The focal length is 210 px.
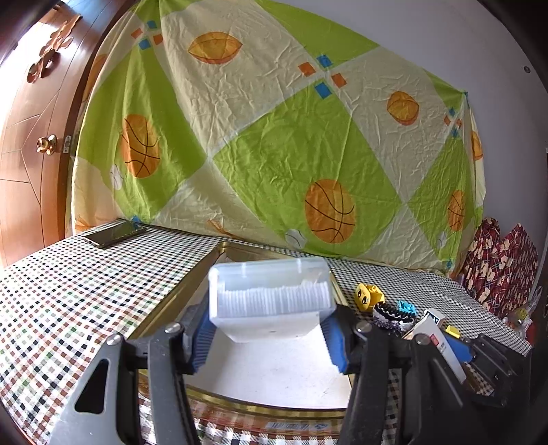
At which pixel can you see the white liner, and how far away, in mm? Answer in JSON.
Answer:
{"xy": [274, 370], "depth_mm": 170}

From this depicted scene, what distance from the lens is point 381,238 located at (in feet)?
1.80

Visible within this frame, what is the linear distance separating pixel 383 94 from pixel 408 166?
23.1 centimetres

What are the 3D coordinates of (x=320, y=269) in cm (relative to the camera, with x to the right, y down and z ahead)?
(2.2, 1.5, 8.6)

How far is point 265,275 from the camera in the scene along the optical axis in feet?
0.27

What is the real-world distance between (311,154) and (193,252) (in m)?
0.35

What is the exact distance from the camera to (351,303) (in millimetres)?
347

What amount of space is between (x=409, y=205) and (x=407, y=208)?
0.44 inches

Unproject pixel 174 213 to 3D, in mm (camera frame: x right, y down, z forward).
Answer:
(-235, -51, 492)

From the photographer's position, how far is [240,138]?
17.62 inches

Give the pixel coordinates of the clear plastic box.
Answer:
[271, 296]

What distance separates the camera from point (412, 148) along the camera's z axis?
19.16 inches

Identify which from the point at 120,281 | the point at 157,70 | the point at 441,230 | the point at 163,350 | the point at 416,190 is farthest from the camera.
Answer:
the point at 441,230

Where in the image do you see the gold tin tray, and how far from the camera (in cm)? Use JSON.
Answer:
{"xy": [178, 298], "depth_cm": 21.1}

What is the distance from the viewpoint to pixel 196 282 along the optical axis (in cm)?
26.5

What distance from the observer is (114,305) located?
19.7 cm

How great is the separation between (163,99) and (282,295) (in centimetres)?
55.8

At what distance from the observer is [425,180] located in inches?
20.26

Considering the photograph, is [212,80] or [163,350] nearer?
[163,350]

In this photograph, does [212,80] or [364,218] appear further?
[364,218]
